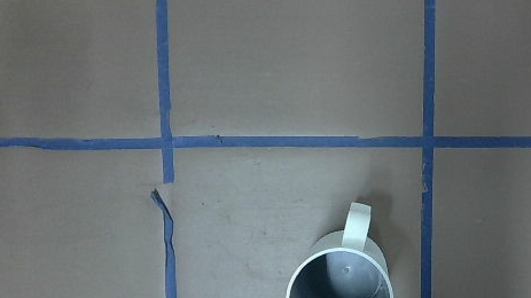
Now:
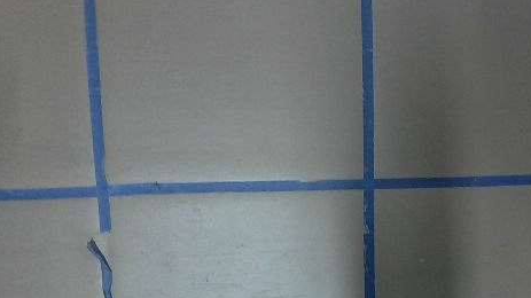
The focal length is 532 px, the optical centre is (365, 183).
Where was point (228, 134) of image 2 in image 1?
[289, 89]
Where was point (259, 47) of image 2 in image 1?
[322, 2]
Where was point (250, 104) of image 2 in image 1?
[311, 60]
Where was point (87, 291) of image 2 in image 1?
[150, 241]
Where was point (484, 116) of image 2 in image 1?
out of view
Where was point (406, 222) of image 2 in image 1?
[465, 182]
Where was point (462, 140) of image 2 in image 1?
[526, 98]
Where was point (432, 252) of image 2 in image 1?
[492, 214]
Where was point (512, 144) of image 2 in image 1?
out of view
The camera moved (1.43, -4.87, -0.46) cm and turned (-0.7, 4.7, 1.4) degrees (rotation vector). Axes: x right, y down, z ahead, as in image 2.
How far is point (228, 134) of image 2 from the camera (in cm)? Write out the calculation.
Match in image 1: (289, 89)
Lens distortion: small
With the camera's turn undone = (289, 89) rotated by (0.7, -4.7, -1.4) degrees = (241, 83)
Shift in y = 83 − 134 = -51 px
Pixels from centre = 83 − 183 = -100 px
Depth = (focal length × move down − pixels from centre × move ahead) ÷ shift = (532 × (-4.87) − (-100) × (-0.46)) ÷ (-51) = (-2590.84 − 46) ÷ (-51) = -2636.84 ÷ (-51) = 51.7 cm
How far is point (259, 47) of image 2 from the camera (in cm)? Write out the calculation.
Match in image 1: (322, 2)
Lens distortion: small
With the camera's turn undone = (322, 2) rotated by (0.7, -4.7, -1.4) degrees = (273, -6)
Shift in y = -6 − 47 = -53 px
Pixels from centre = -6 − 183 = -189 px
Depth = (focal length × move down − pixels from centre × move ahead) ÷ shift = (532 × (-4.87) − (-189) × (-0.46)) ÷ (-53) = (-2590.84 − 86.94) ÷ (-53) = -2677.78 ÷ (-53) = 50.5 cm
